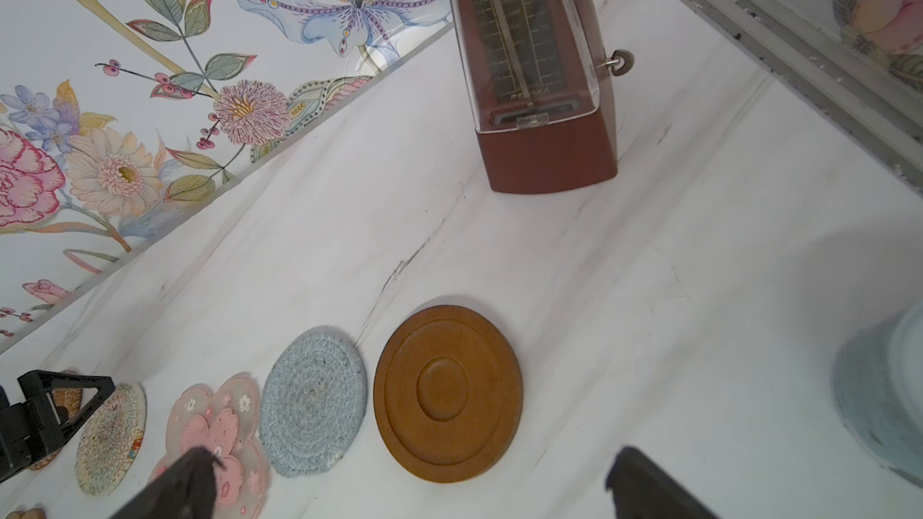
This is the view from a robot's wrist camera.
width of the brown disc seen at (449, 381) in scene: 106 mm
